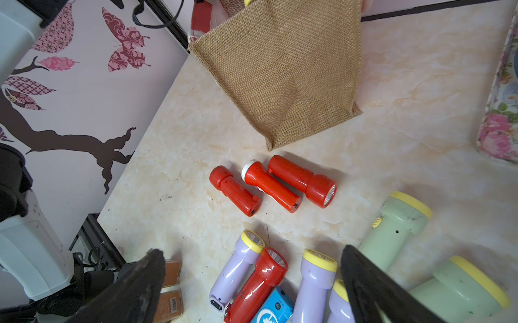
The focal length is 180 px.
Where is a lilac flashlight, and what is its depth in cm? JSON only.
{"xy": [251, 245], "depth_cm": 29.5}
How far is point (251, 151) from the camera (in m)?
0.42
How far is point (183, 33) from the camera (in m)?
0.76
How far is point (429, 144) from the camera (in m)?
0.27
